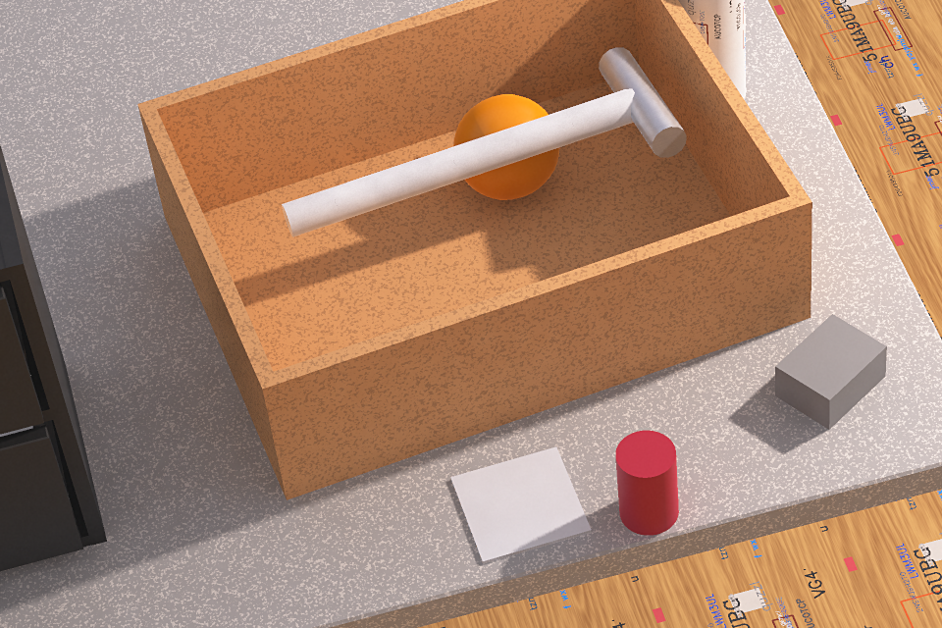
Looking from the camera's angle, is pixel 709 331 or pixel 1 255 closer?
pixel 1 255

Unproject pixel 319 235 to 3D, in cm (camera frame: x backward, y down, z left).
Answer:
(-207.8, -5.9, 11.4)

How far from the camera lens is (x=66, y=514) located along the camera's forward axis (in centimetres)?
185.6

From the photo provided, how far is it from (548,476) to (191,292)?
326 millimetres

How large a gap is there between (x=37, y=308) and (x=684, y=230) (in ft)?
1.755

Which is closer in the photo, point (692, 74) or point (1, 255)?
point (1, 255)

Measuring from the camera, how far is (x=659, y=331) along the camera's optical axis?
193.6cm

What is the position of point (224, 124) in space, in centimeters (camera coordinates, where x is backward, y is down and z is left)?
(-204.9, -14.1, 18.3)

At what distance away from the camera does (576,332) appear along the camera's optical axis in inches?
74.93

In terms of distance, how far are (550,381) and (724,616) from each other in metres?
0.849

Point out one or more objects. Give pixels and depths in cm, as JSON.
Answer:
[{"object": "hammer", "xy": [503, 148], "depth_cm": 200.4}, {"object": "cylinder", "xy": [647, 482], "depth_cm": 182.6}]

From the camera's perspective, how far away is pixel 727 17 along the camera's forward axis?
6.736 feet

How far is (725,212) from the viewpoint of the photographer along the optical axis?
2059 millimetres

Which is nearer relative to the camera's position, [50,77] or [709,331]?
[709,331]

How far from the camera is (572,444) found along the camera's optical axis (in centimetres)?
192.8

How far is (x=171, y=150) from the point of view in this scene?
1.985m

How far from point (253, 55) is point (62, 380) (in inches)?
18.10

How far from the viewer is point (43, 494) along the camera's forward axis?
6.020ft
